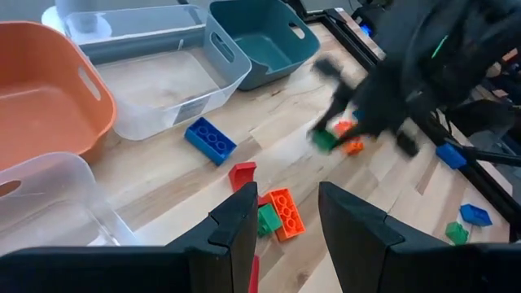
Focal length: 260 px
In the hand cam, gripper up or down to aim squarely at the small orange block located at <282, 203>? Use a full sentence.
In image space, the end effector points at the small orange block located at <282, 203> after moving down.
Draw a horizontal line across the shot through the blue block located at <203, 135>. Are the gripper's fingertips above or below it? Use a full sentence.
The gripper's fingertips appear below the blue block located at <203, 135> in the shot.
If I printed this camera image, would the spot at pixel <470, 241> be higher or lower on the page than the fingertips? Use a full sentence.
The spot at pixel <470, 241> is lower in the camera image.
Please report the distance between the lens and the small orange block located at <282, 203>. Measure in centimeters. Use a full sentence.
Measured from the camera, the small orange block located at <282, 203> is 36.9 centimeters away.
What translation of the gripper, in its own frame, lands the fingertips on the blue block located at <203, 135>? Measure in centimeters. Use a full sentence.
It's 9.2 centimeters to the left, 5.0 centimeters down and 25.1 centimeters forward in the gripper's frame.
